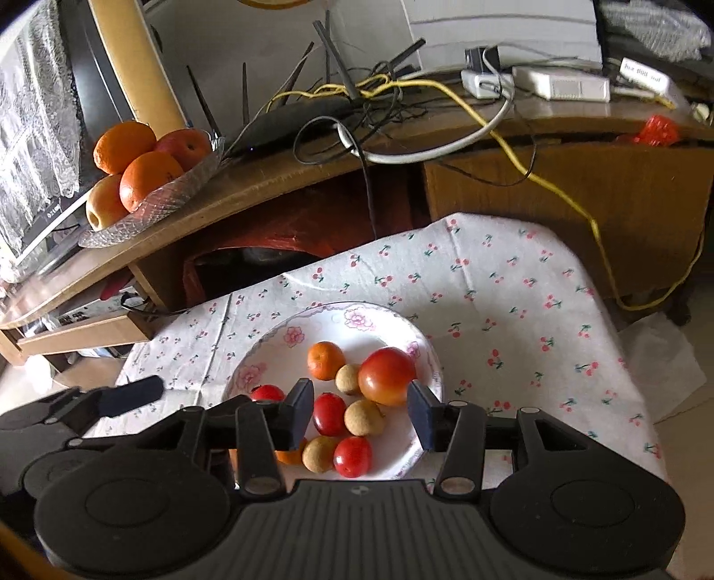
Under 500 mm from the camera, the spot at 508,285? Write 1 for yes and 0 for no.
1
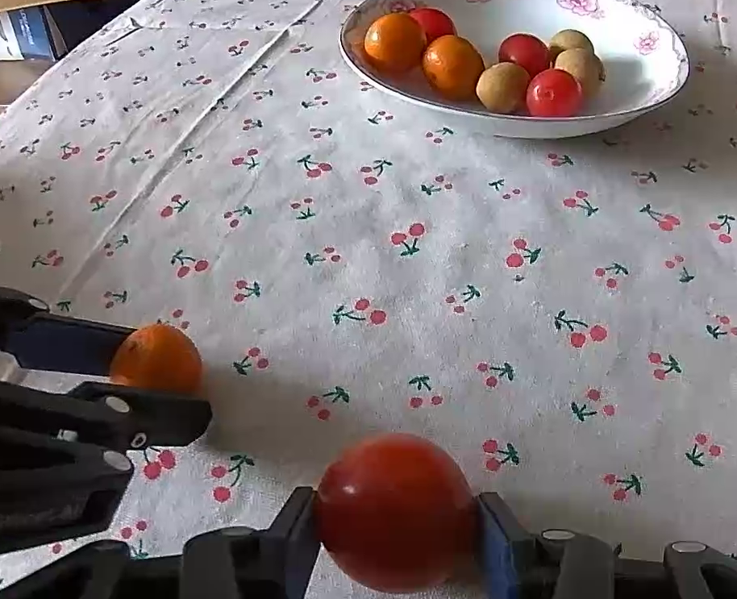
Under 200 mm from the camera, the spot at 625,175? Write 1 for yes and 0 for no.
0
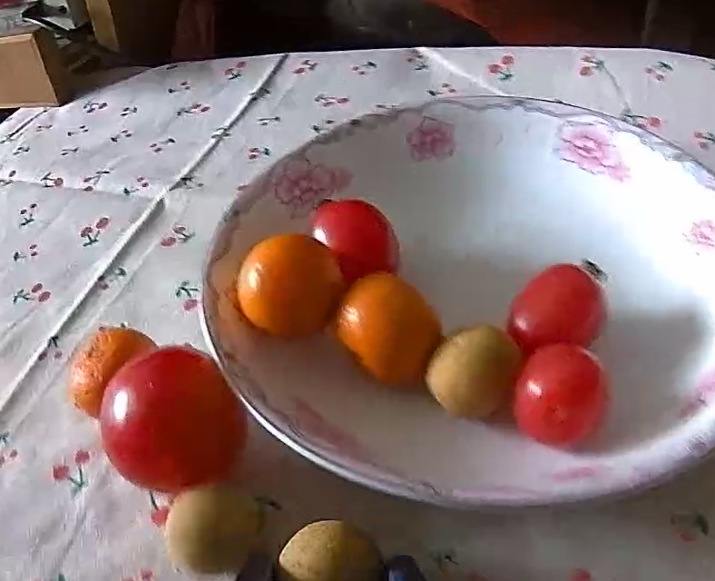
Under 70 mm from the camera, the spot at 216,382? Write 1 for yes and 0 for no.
0
